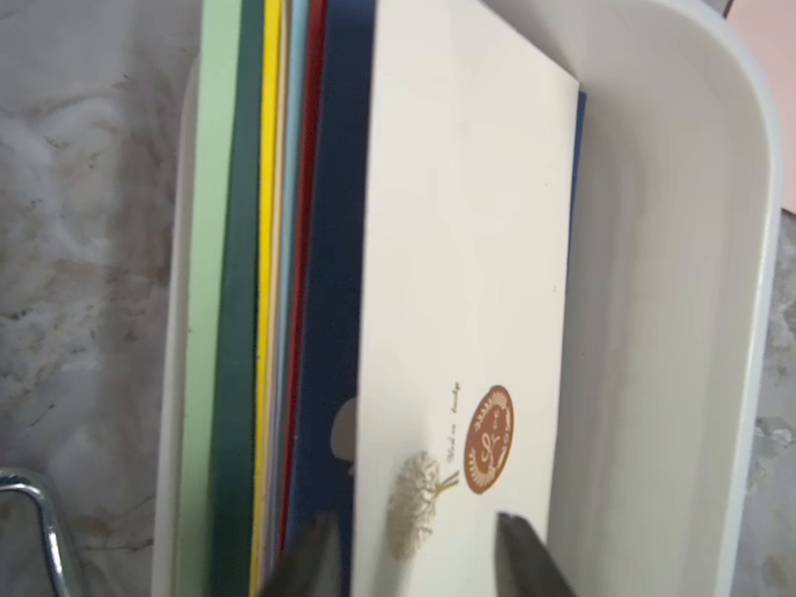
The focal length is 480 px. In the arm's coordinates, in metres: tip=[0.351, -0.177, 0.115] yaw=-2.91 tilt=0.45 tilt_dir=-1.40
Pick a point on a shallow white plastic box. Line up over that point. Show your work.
Shallow white plastic box: at (681, 162)
Where the gripper would land: (418, 531)
Error right in the image ≈ 0.086 m
Error up in the image ≈ 0.080 m
Image right, in the arm's axes = (cos(yaw), sin(yaw)) = (cos(-2.91), sin(-2.91)) = (-0.973, -0.230)
Image up, in the arm's axes = (-sin(yaw), cos(yaw)) = (0.230, -0.973)
Move = error right × image right + error up × image up = 0.086 × (-0.973, -0.230) + 0.080 × (0.230, -0.973) = (-0.065, -0.098) m
Target = tip + move = (0.351, -0.177) + (-0.065, -0.098) = (0.286, -0.275) m
Length of the move = √((-0.065)² + (-0.098)²) = 0.118 m
Lined up to begin with (within 0.02 m)? 0.118 ≥ 0.02, so no
